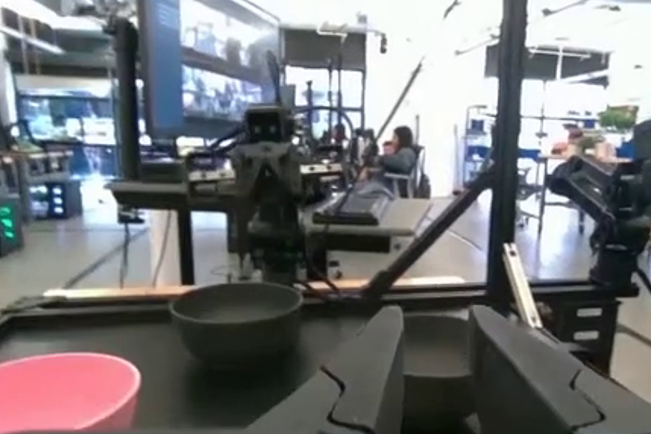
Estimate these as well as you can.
fingertips → the pink bowl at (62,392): 17.5 inches
